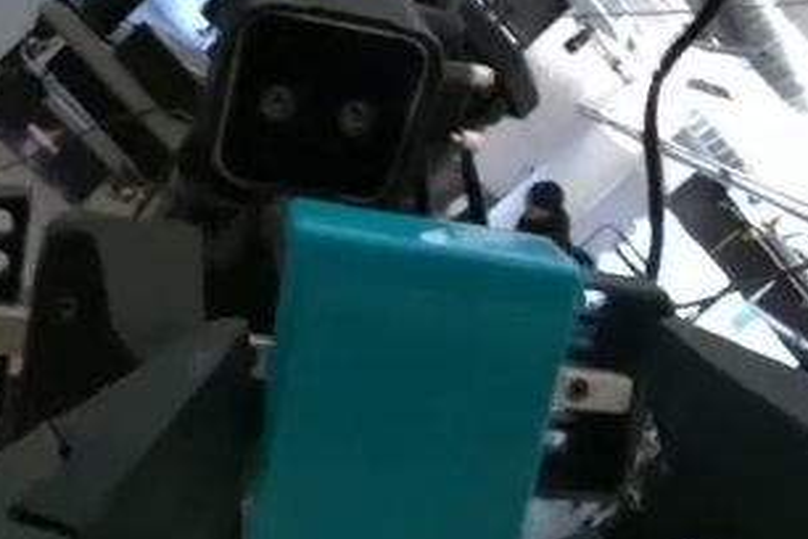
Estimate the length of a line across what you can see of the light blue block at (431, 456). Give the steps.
Real size ≈ 3.0 cm
Opposite edges: (267, 432), (534, 471)
Size in pixels = √((534 − 267)² + (471 − 432)²) = 270 px
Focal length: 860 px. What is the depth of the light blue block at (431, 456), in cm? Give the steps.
Distance = focal length × real size / size in pixels = 860 × 3.0 / 270 = 9.6 cm
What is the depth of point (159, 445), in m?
0.074
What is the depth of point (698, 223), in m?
4.547
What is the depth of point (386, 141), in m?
0.196
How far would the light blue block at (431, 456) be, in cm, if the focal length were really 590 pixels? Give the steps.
Distance = focal length × real size / size in pixels = 590 × 3.0 / 270 = 6.6 cm
